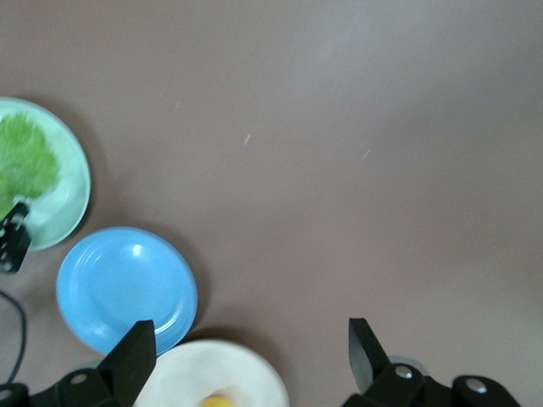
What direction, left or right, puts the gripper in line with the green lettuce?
left
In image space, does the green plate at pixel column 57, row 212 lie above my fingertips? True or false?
true
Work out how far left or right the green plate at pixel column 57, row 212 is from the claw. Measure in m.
left by 0.276 meters
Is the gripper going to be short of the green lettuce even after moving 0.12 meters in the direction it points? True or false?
true
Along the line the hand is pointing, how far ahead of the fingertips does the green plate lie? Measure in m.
0.278 meters
